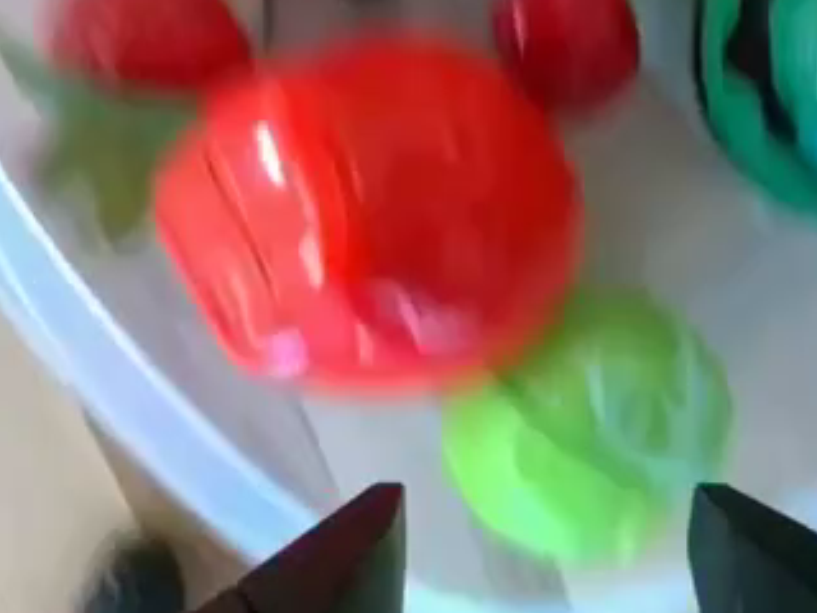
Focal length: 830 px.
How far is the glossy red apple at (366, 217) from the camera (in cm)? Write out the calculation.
Actual size ≈ 4.9 cm
Edge pixels: (366, 39), (366, 392)
Apparent size = 392 - 39 = 353 px
Depth = focal length × actual size / apparent size = 830 × 4.9 / 353 = 11.5 cm
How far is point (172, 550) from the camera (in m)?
0.19
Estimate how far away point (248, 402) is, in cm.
18.0
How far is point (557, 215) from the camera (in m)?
0.12
